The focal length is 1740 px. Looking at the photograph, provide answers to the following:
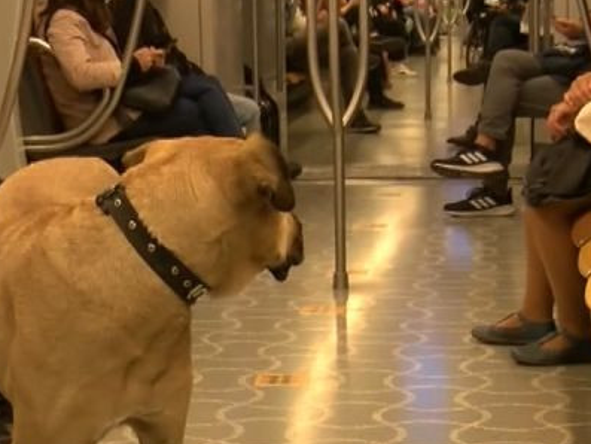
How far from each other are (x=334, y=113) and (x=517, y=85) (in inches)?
97.2

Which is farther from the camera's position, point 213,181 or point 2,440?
point 2,440

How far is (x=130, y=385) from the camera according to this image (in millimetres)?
2796

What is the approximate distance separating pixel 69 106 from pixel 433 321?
2848 mm

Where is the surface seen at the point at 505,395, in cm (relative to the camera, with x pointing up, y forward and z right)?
(-49, 500, 59)

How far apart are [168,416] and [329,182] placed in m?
7.51

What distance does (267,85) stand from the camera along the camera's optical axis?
11.6 m

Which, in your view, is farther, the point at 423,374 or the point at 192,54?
the point at 192,54

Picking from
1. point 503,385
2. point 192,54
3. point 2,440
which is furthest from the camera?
point 192,54

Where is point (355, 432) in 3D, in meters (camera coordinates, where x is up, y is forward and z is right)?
(-0.56, 4.60, 0.16)

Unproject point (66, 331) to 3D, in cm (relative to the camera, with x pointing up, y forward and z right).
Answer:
(-17, 274, -36)

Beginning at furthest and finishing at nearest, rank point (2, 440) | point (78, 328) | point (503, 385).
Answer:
1. point (503, 385)
2. point (2, 440)
3. point (78, 328)

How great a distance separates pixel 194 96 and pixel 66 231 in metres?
6.08

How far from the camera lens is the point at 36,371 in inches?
109

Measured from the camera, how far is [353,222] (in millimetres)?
8578

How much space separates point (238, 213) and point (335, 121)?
381 centimetres

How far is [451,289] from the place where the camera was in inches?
264

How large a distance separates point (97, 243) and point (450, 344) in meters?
3.06

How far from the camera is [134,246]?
2.76 m

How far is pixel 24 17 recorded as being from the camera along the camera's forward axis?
4.94 metres

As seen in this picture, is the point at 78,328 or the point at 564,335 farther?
the point at 564,335

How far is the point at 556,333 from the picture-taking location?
5.54 meters

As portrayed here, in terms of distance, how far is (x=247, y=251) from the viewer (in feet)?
9.20
